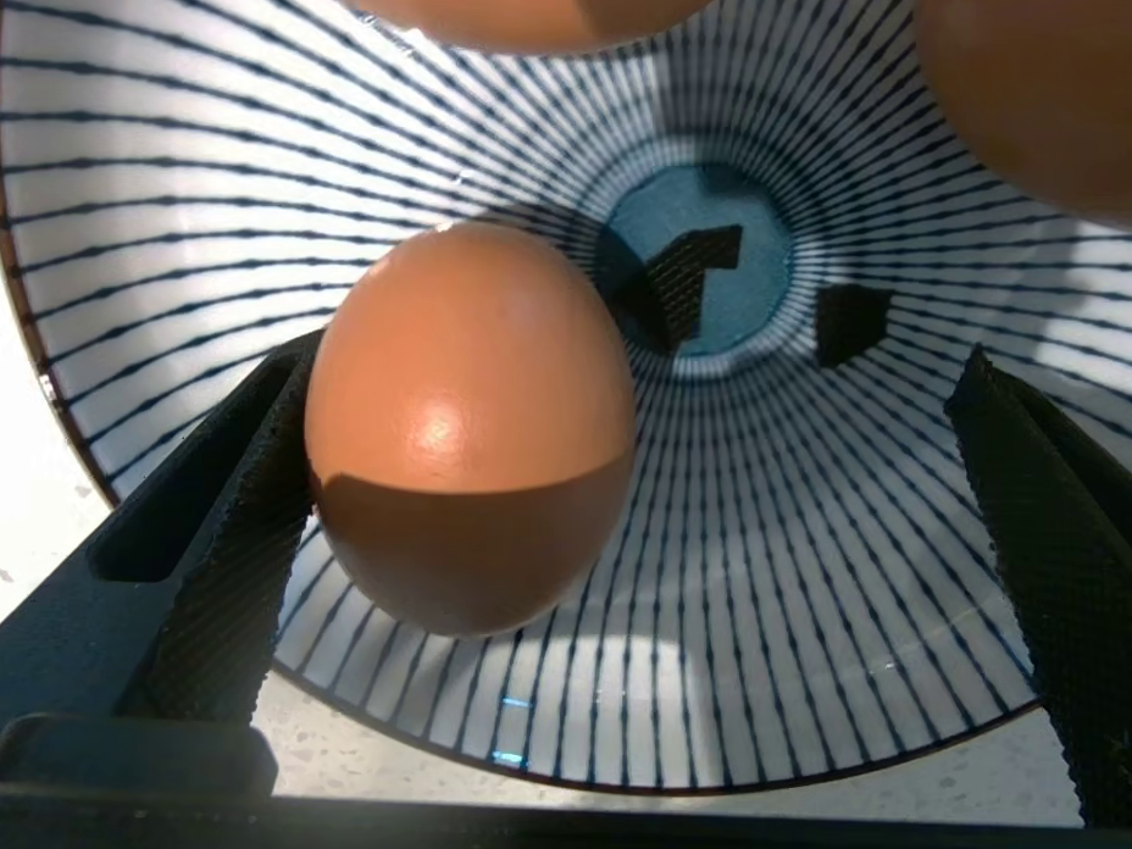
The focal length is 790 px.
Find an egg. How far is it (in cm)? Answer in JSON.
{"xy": [467, 423], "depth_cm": 8.6}
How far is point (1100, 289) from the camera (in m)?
0.121
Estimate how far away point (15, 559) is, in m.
0.155
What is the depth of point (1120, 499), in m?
0.091
